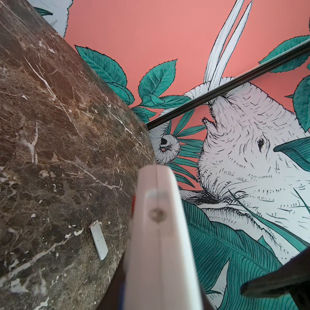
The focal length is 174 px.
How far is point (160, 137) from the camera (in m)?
0.98
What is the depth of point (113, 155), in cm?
48.0
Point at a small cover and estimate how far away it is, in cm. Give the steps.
Pixel: (98, 240)
Endpoints: (93, 222), (105, 257)
Size in the image = √((105 − 93)² + (257 − 222)²) = 37 px
Physical size ≈ 6.4 cm
Distance from the camera = focal length × physical size / size in the image = 174 × 6.4 / 37 = 30.1 cm
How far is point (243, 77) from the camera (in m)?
0.87
